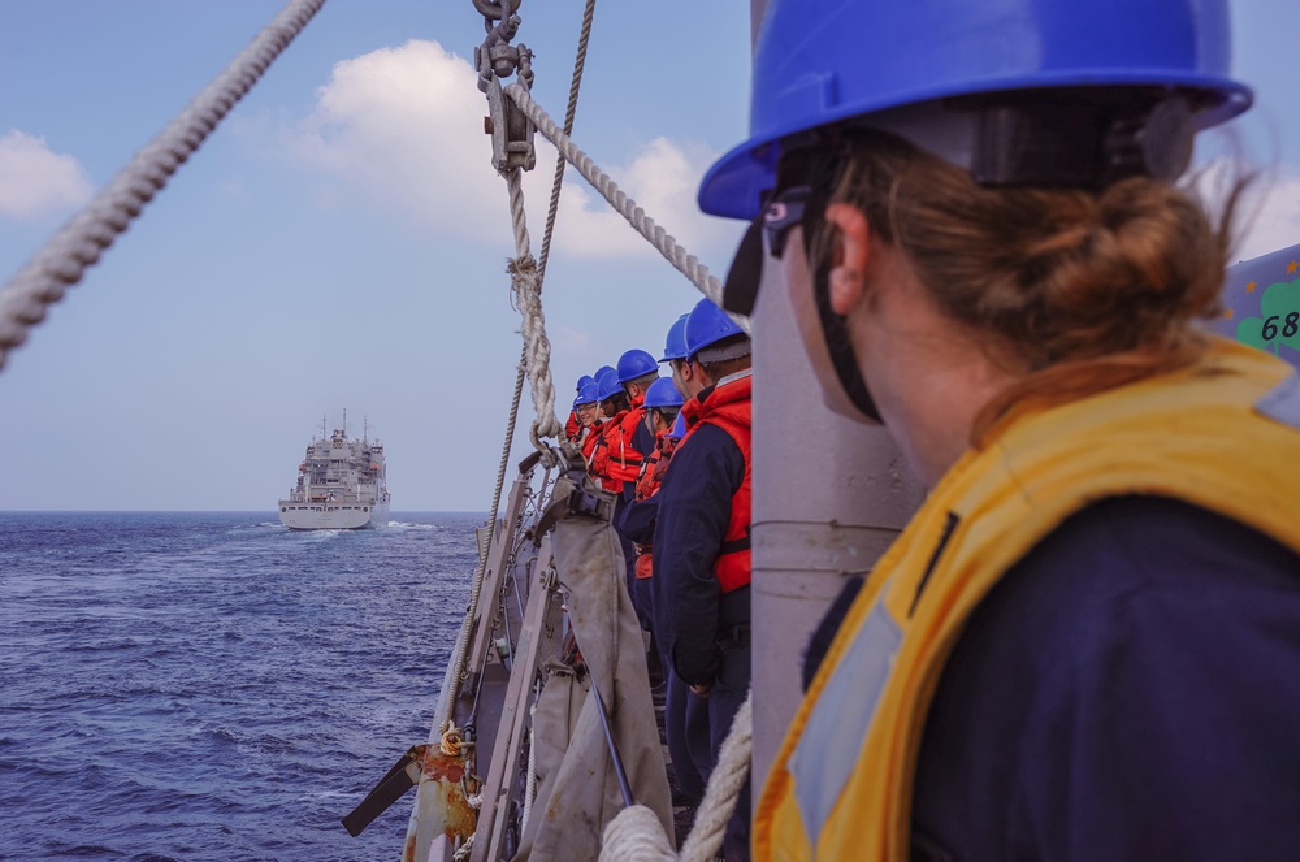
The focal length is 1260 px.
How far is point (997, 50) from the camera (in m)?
1.418
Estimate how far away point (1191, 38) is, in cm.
144.5
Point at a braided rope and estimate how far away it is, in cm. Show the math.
Location: (532, 321)
Edge pixels: (511, 85), (550, 459)
Size in pixels = √((550 − 511)² + (459 − 85)²) = 376 px
Actual size ≈ 88.1 cm
Depth = focal length × actual size / size in pixels = 1260 × 88.1 / 376 = 295.2 cm
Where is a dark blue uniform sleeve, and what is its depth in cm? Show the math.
Location: (693, 550)
Edge pixels: (683, 678), (703, 425)
Size in pixels = √((703 − 683)² + (678 − 425)²) = 254 px
Actual size ≈ 66.2 cm
Depth = focal length × actual size / size in pixels = 1260 × 66.2 / 254 = 328.4 cm
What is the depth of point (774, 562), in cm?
174.6
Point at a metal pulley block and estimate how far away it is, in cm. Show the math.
Location: (506, 109)
Edge pixels: (498, 44), (514, 168)
Size in pixels = √((514 − 498)² + (168 − 44)²) = 125 px
Actual size ≈ 30.6 cm
Depth = focal length × actual size / size in pixels = 1260 × 30.6 / 125 = 308.4 cm
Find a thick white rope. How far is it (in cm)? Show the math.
Location: (622, 200)
Edge pixels: (507, 89), (746, 325)
Size in pixels = √((746 − 507)² + (325 − 89)²) = 336 px
Actual size ≈ 68.4 cm
Depth = focal length × actual size / size in pixels = 1260 × 68.4 / 336 = 256.5 cm
